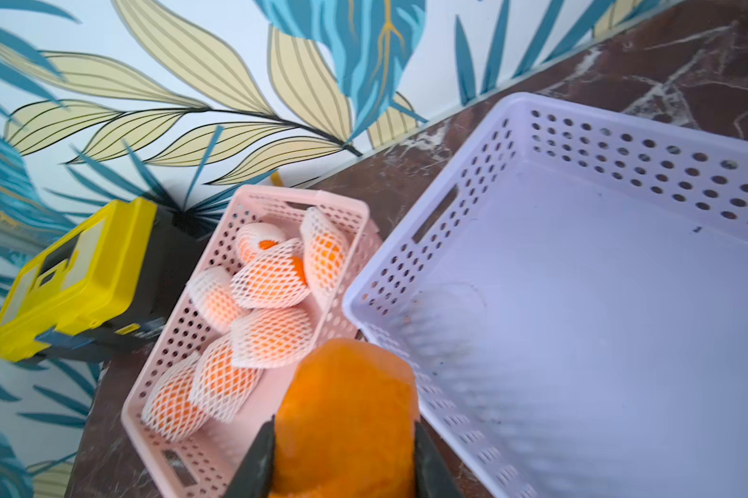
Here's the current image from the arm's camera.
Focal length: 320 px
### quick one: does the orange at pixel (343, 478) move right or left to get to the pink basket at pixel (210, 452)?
Left

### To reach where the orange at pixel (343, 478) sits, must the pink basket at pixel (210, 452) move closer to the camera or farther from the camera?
Closer

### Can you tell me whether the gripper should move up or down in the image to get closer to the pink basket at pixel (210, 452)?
Down

